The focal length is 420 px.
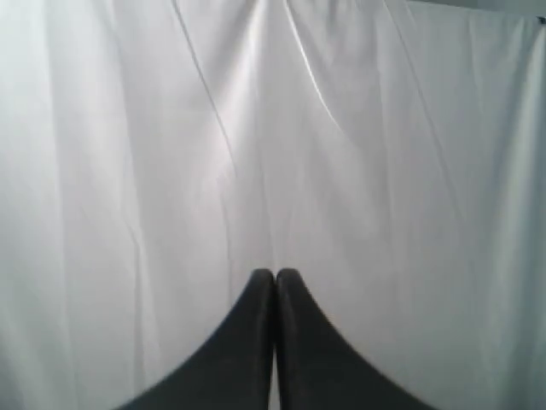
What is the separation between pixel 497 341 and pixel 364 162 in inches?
20.57

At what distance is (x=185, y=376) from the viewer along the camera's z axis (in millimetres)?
67

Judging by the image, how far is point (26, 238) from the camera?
72.0cm

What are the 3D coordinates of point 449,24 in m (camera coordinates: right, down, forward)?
(0.400, -0.365, 0.956)

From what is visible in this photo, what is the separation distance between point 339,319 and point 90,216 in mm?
524

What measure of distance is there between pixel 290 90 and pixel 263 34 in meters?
0.121

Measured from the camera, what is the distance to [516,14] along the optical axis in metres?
1.010

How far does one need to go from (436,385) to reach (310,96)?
0.681 metres

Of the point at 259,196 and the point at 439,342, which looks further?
the point at 439,342

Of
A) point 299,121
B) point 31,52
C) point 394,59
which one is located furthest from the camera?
point 394,59

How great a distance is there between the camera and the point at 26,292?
721 mm

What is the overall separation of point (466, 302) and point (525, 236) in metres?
0.222

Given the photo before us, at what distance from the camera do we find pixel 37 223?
2.375 feet

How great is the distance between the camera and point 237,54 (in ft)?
2.701

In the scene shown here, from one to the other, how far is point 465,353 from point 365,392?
1.036 metres

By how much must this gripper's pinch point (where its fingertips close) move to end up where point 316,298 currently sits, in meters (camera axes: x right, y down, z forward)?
(0.090, 0.197, 0.737)

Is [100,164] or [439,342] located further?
[439,342]

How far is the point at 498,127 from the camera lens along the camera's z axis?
3.236 ft

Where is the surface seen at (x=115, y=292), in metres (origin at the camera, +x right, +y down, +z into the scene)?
(-0.279, 0.190, 0.756)

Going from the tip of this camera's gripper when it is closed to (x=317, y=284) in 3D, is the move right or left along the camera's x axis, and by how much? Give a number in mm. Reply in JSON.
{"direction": "right", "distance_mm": 92}

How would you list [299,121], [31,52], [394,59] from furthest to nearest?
1. [394,59]
2. [299,121]
3. [31,52]

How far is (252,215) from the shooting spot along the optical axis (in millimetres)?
823

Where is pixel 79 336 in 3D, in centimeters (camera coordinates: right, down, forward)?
(-33.6, 26.2, 74.2)

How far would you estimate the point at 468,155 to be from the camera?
96.3cm

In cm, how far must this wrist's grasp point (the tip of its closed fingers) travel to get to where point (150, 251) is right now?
69.5

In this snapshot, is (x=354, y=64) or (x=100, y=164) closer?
(x=100, y=164)

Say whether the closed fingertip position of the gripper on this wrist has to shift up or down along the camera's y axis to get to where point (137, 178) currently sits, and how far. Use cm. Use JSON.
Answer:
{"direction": "up", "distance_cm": 4.7}
